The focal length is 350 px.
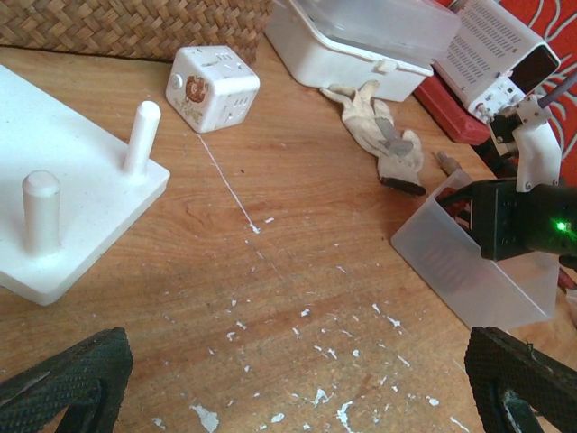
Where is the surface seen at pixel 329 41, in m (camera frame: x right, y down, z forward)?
(0.043, -0.219, 0.428)

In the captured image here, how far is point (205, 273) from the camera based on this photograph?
24.5 centimetres

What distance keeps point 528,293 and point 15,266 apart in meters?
0.413

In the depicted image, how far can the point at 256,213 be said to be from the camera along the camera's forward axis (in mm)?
303

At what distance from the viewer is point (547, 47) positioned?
553 mm

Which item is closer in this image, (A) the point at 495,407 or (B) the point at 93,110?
(A) the point at 495,407

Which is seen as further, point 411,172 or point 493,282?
point 411,172

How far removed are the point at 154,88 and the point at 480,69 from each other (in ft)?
1.827

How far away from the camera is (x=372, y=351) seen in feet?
0.903

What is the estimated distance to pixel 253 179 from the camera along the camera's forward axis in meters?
0.325

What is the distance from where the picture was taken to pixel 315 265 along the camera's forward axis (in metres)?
0.300

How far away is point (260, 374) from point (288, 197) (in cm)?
16.5

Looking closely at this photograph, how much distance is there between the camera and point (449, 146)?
2.040ft

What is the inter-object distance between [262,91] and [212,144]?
0.448ft

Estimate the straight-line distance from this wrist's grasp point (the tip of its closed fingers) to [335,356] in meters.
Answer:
0.176

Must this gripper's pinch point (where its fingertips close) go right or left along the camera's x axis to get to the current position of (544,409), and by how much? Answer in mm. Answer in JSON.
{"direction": "right", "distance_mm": 46}

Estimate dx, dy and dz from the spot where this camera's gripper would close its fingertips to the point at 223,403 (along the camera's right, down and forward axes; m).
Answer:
(-0.042, 0.072, 0.106)

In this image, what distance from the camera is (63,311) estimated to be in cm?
19.0

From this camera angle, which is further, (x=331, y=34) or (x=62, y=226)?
(x=331, y=34)

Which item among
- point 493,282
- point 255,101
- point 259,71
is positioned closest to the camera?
point 493,282

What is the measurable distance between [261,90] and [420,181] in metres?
0.245

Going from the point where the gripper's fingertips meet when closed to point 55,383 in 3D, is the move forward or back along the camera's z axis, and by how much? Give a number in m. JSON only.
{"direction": "back", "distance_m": 0.028}

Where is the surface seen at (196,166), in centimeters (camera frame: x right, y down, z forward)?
(-8.4, -4.7, 30.1)

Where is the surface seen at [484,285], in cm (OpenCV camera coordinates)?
(17.1, 5.8, 31.4)

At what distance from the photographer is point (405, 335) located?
0.991 ft

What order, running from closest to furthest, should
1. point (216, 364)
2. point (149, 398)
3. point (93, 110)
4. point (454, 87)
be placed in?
1. point (149, 398)
2. point (216, 364)
3. point (93, 110)
4. point (454, 87)

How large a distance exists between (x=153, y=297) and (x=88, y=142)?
0.392ft
